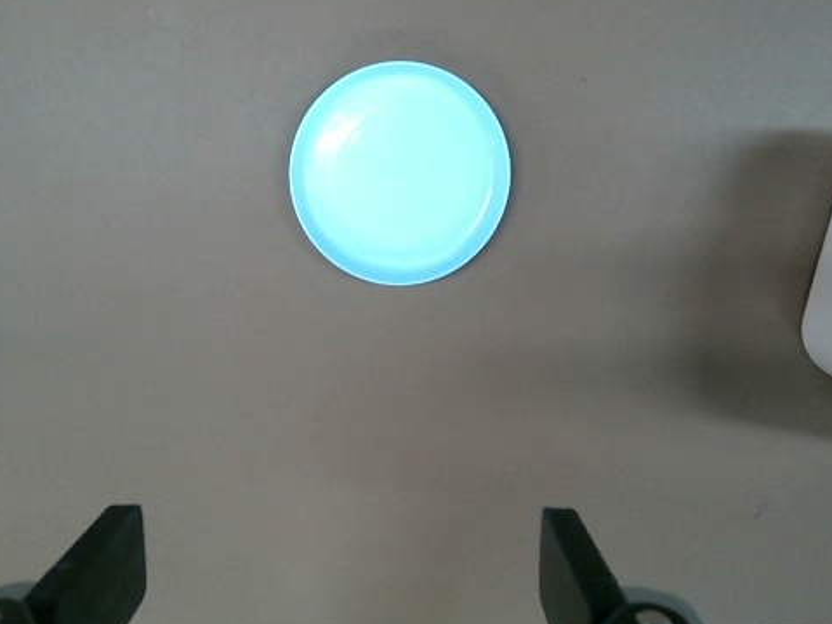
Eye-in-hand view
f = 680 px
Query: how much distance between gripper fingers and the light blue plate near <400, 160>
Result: The fingertips are 44.6 centimeters from the light blue plate near <400, 160>.
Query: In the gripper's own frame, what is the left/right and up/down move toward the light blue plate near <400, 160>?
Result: The in-plane displacement from the gripper axis to the light blue plate near <400, 160> amounts to 2.3 centimeters right and 13.6 centimeters up.
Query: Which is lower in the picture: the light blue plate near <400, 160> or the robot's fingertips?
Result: The robot's fingertips are lower in the picture.
